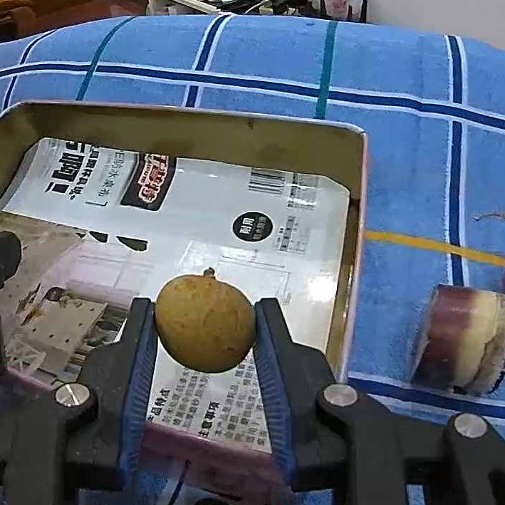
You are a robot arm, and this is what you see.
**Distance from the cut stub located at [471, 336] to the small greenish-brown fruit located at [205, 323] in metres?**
I'd say 0.090 m.

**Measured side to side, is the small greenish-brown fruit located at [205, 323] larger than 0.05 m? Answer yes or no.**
no

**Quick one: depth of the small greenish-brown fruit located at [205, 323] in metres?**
0.103 m.

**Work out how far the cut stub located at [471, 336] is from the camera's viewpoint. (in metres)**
Roughly 0.118 m.

